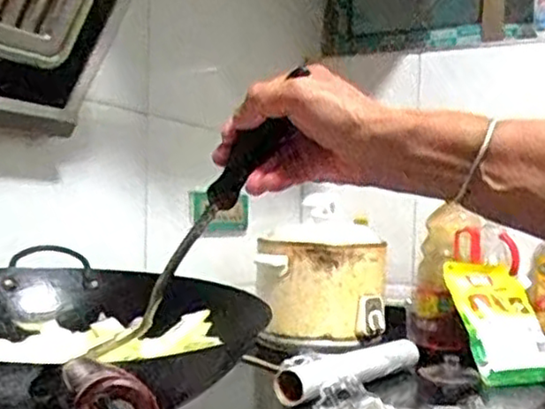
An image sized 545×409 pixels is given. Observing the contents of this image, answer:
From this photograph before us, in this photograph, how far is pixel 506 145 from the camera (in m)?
0.450

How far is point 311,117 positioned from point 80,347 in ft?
1.303

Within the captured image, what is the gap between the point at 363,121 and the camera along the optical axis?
0.474 meters

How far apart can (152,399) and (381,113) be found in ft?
0.963

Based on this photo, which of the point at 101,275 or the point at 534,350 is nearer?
the point at 101,275

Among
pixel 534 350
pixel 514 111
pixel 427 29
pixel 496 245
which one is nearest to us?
pixel 534 350

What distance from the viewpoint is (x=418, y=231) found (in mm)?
1448

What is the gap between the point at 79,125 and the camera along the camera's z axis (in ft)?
3.096

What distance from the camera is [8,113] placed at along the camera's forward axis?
812 mm

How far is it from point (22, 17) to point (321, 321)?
0.646 meters

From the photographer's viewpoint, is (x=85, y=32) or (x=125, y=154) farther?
(x=125, y=154)

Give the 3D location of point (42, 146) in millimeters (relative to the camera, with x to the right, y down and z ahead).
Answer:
(-300, -75, 903)

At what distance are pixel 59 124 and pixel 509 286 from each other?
72.5 centimetres

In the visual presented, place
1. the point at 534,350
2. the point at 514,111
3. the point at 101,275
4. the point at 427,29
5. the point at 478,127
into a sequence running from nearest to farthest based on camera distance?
the point at 478,127 < the point at 101,275 < the point at 534,350 < the point at 514,111 < the point at 427,29

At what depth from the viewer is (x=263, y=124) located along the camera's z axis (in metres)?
0.497

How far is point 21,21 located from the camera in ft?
2.487

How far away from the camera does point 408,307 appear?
4.342 feet

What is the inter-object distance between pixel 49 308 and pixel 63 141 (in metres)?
0.296

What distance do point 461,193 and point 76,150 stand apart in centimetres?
65.9

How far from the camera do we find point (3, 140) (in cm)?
84.0

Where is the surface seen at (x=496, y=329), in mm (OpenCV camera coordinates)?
(338, 188, 1019)

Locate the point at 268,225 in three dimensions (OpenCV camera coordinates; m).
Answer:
(-0.006, 0.041, 1.283)
